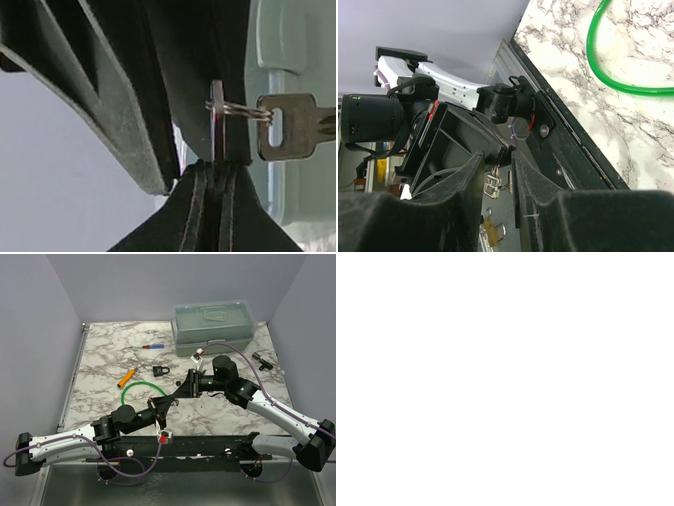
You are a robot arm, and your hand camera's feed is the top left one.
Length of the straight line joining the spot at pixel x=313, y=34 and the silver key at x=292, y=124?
around 47.9 centimetres

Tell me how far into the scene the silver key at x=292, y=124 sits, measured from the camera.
around 13.7 centimetres

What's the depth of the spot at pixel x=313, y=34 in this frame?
around 58.4 centimetres

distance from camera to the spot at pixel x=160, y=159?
around 13.1 centimetres

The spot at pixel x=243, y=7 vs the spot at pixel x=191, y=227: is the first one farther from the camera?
yes

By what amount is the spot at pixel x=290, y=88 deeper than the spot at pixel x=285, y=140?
around 41.0 centimetres

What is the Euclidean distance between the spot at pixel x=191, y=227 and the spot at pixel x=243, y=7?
around 8.5 centimetres

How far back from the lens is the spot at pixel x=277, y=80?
around 55.0 centimetres

